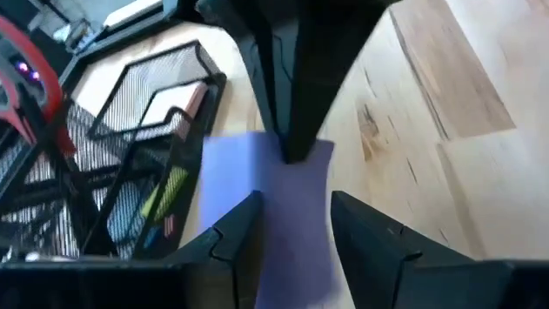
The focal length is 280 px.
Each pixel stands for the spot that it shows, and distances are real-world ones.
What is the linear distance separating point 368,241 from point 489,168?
120 millimetres

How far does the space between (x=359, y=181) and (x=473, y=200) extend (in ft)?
0.20

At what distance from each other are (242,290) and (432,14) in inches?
10.20

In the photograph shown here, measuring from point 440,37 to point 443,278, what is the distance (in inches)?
8.73

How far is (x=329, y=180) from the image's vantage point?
188 mm

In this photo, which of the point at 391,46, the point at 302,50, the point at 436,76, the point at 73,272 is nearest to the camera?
the point at 73,272

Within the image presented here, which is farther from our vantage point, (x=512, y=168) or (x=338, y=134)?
(x=338, y=134)

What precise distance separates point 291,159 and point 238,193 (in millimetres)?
22

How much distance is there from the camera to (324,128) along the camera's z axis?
213mm

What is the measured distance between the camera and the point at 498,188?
0.14 metres

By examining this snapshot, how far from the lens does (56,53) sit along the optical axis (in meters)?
2.77

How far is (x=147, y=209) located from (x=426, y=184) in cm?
20.9

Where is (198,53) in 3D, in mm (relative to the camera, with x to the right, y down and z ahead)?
(-73, -97, 272)

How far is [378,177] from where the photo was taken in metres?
0.17

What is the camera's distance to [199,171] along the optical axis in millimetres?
251

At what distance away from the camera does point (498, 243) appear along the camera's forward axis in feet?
0.43

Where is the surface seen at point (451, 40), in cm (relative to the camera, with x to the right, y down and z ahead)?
(13.2, -8.5, 20.7)

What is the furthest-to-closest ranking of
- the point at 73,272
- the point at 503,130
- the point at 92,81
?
the point at 92,81
the point at 503,130
the point at 73,272

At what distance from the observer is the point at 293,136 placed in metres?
0.10

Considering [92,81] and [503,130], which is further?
[92,81]

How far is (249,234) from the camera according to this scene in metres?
0.07

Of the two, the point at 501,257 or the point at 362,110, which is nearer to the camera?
the point at 501,257

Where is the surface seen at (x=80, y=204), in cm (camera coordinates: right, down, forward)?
(-14.6, 3.8, 21.0)
